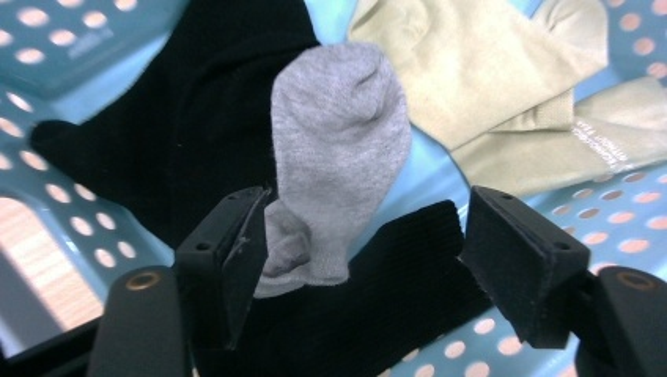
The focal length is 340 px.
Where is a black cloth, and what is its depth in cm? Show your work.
Pixel: (170, 150)
Edges: (104, 197), (312, 30)
Span in pixels = √((312 − 104)² + (197 − 30)²) = 267 px
Physical span ≈ 11.9 cm
Depth = focal length × physical span ÷ span in pixels = 340 × 11.9 ÷ 267 = 15.2 cm
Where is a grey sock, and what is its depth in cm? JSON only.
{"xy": [339, 110], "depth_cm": 14.2}
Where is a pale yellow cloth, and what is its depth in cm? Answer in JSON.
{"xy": [486, 63], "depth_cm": 17.3}
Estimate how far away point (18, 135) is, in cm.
12.6
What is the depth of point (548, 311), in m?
0.069
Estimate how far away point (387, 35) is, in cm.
17.7
